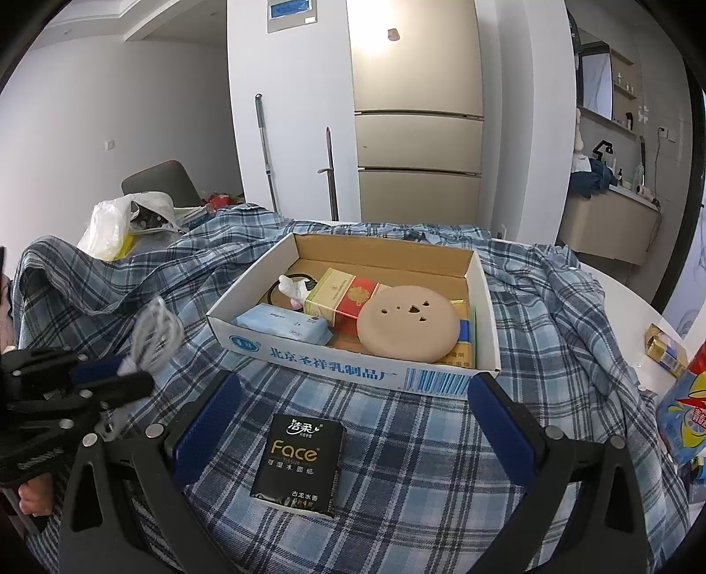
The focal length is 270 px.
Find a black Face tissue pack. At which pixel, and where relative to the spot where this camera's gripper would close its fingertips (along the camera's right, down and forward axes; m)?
(298, 464), offset (-0.032, 0.062, 0.004)

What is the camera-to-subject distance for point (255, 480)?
123 mm

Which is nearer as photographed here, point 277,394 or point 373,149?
point 277,394

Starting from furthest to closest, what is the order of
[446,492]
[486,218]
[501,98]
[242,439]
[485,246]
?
[486,218] > [501,98] > [485,246] > [242,439] > [446,492]

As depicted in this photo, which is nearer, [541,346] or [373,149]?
[541,346]

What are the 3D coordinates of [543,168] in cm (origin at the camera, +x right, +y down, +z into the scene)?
(86.5, -56.8, 90.2)

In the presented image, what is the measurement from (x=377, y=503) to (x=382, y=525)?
0.016 meters

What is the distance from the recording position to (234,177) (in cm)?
311.4

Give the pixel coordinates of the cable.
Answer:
(155, 336)

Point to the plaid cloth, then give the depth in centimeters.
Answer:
(419, 442), 16.2 centimeters

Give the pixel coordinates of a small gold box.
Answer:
(664, 349)

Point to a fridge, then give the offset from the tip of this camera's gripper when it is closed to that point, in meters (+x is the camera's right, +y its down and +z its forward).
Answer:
(417, 133), offset (0.257, -0.672, 0.782)

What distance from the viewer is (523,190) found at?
3.329 feet

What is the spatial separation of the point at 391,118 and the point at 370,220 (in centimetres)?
46.3

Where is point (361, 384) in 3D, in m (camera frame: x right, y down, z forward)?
(0.007, 0.071, 0.207)

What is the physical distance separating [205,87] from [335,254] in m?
3.529

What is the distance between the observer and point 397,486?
0.138 meters

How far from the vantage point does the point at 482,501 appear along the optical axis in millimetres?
119

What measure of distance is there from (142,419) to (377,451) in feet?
0.656

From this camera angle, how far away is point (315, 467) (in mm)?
133

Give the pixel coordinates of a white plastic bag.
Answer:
(115, 225)

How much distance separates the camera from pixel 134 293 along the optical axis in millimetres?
265

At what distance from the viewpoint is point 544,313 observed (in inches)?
9.38
